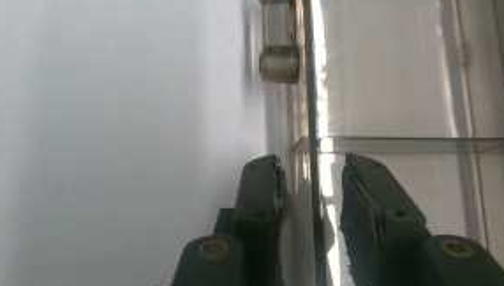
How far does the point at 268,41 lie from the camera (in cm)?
13.7

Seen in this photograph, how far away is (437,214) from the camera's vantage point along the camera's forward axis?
130 mm

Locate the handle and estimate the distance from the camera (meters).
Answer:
(279, 25), 0.138 meters

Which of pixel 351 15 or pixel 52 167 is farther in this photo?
pixel 351 15

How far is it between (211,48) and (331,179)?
0.061 meters

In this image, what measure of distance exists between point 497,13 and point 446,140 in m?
0.059

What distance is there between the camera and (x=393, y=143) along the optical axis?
0.134 meters

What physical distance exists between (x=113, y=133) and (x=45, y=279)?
48 millimetres

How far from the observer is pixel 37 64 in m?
0.129

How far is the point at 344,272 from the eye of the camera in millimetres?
109

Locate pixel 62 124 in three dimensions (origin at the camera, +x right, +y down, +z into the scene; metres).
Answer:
(-0.059, -0.006, 0.126)

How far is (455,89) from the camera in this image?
0.141m

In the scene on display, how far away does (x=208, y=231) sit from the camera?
0.405ft

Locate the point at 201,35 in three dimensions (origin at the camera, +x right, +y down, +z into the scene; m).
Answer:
(-0.017, -0.037, 0.136)

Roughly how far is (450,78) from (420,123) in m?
0.022

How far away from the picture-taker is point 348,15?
5.63 inches
